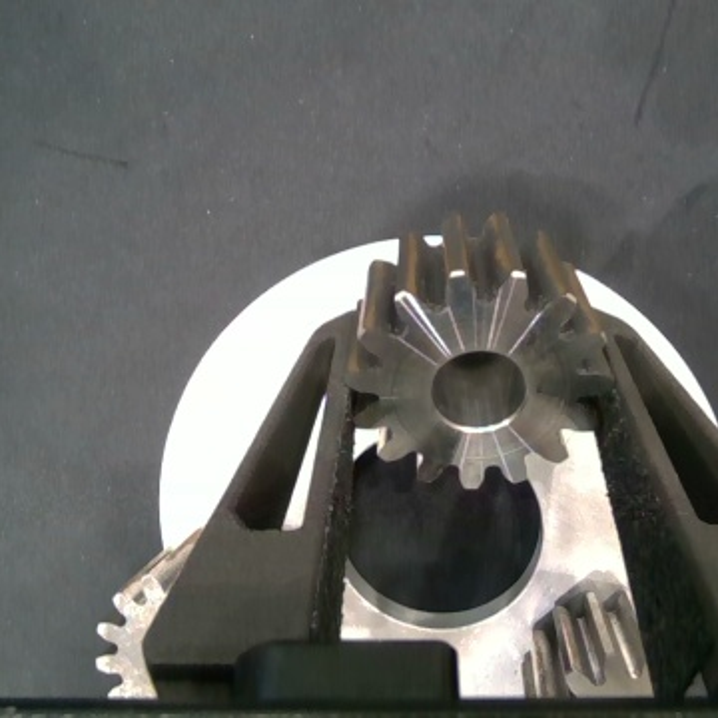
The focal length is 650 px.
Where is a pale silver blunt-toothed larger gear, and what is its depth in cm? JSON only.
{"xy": [475, 369], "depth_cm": 10.6}
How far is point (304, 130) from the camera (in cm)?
15.3
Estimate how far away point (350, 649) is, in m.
0.060
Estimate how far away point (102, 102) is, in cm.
15.7
